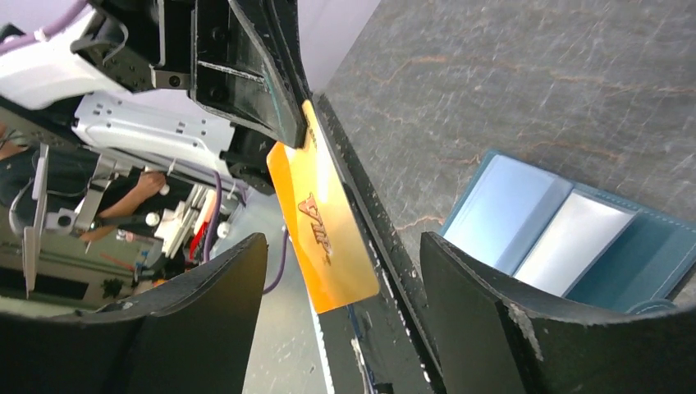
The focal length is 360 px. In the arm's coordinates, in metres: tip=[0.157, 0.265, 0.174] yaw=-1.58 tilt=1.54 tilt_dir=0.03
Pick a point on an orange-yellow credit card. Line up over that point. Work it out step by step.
Orange-yellow credit card: pixel (331, 252)
Going straight down, the gripper lands at: (343, 239)
Error right in the image ≈ -0.008 m
Error up in the image ≈ -0.003 m
Image right, in the arm's axes = (cos(yaw), sin(yaw)) = (cos(-1.58), sin(-1.58)) = (-0.009, -1.000)
Image up, in the arm's axes = (-sin(yaw), cos(yaw)) = (1.000, -0.009)
Move = error right × image right + error up × image up = -0.008 × (-0.009, -1.000) + (-0.003) × (1.000, -0.009) = (-0.003, 0.008) m
Target = tip + move = (0.157, 0.265) + (-0.003, 0.008) = (0.154, 0.273) m
Length of the move = √((-0.003)² + 0.008²) = 0.009 m
Lined up already (within 0.02 m)? 0.009 < 0.02, so yes
